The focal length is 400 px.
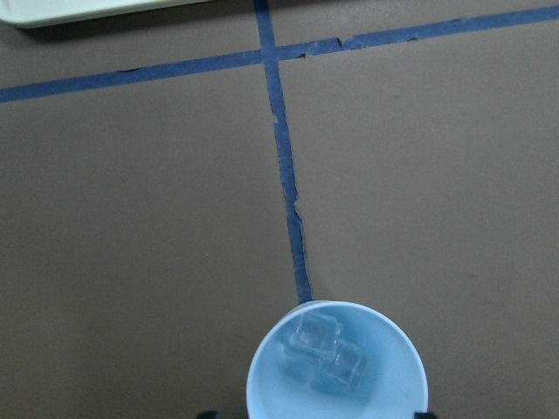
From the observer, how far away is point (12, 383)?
25.4cm

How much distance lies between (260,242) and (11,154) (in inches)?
6.93

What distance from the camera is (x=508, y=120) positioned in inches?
10.50

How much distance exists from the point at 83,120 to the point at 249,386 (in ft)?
0.670

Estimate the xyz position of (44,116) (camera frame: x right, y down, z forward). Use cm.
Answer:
(-15.8, -6.2, 27.0)

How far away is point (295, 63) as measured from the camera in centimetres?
27.2

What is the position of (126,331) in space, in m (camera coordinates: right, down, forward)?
(-0.098, 0.078, 0.257)

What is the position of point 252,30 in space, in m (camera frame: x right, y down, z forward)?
(-0.019, -0.121, 0.274)

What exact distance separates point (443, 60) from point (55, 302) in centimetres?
30.0

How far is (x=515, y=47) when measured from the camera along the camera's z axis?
0.890 ft

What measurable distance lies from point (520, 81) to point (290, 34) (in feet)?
0.515

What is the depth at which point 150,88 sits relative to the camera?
27.1 cm

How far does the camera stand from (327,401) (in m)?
0.236

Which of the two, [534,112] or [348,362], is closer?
[348,362]

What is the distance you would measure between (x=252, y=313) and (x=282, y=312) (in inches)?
0.74

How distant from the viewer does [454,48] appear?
10.69 inches

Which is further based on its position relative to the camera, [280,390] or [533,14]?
[533,14]

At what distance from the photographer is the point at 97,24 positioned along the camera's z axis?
0.905 ft

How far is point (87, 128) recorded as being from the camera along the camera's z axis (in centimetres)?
26.9

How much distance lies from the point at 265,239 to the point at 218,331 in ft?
0.214
